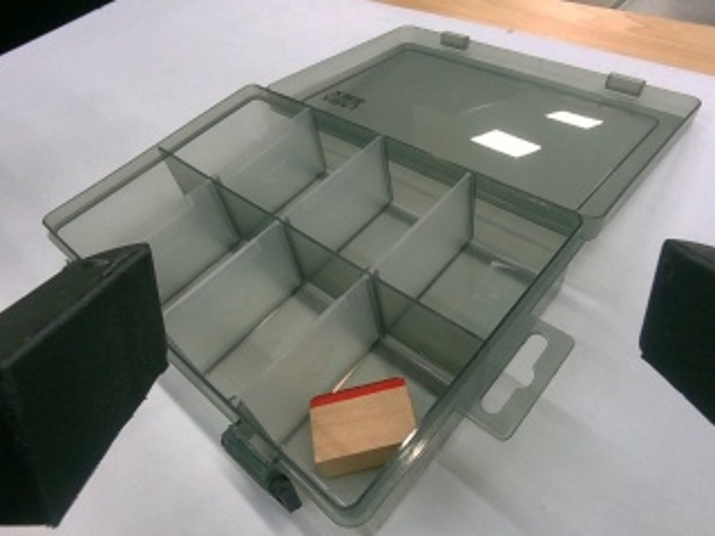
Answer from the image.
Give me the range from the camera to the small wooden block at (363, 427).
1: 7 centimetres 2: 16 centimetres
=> 2
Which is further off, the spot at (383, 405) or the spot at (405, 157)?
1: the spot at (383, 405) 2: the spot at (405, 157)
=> 2
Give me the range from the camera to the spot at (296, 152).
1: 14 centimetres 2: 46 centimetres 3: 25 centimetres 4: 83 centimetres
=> 3
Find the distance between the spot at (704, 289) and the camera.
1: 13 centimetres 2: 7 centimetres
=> 2
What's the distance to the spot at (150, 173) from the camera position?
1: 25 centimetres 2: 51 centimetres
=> 1
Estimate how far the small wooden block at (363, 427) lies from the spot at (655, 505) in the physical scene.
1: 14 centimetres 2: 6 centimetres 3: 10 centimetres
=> 3
